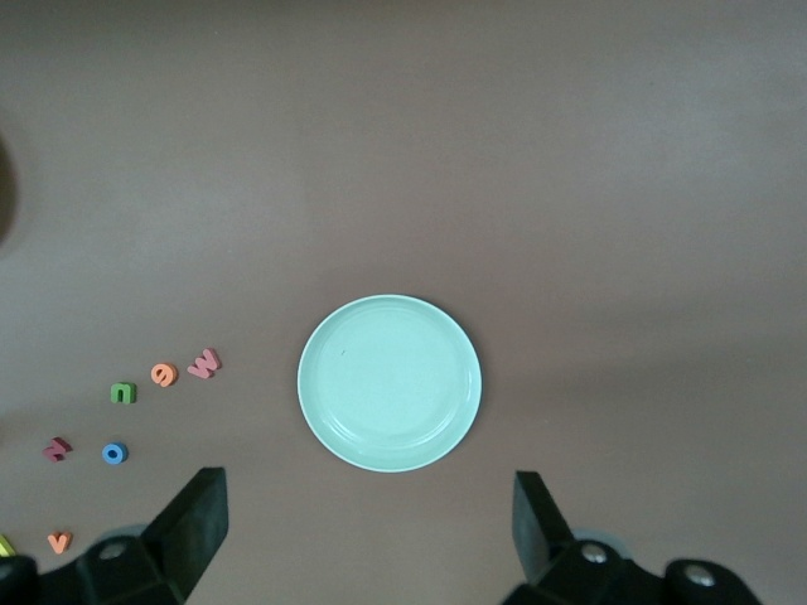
Q: Compute the distance between the fingertips and the blue plate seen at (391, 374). (in cm) Tell me briefly.
A: Distance is 38.2 cm.
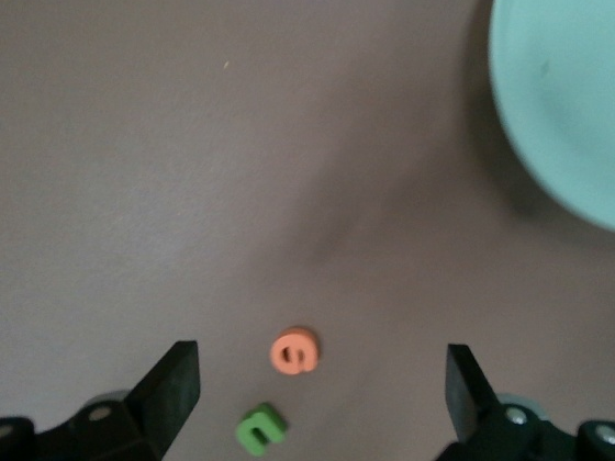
Q: Compute the distance between the fingertips and the blue plate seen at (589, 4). (in cm) Tell me briefly.
A: Distance is 21.7 cm.
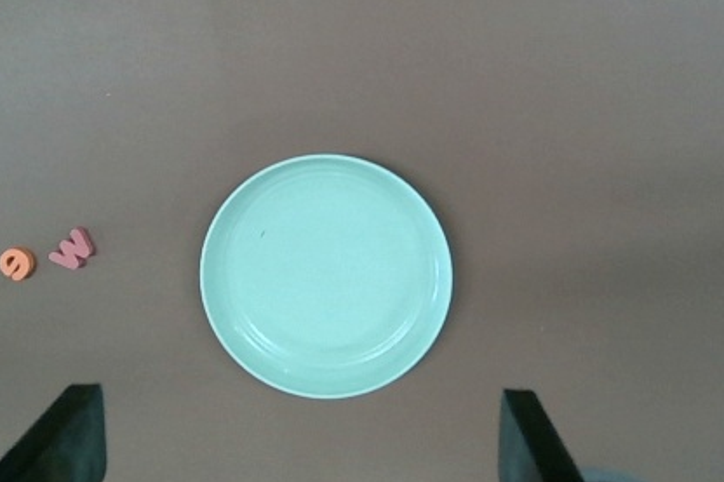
Q: Compute the distance between the fingertips and the blue plate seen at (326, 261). (in cm) Tell me briefly.
A: Distance is 38.5 cm.
